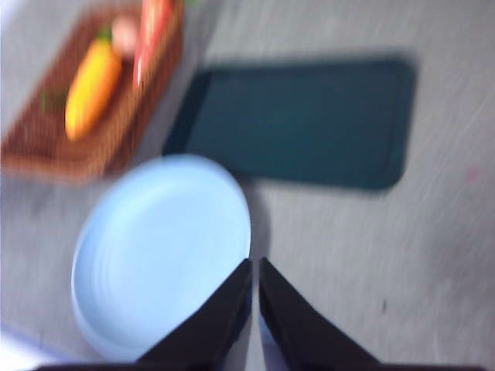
Is a plate visible? Answer: yep
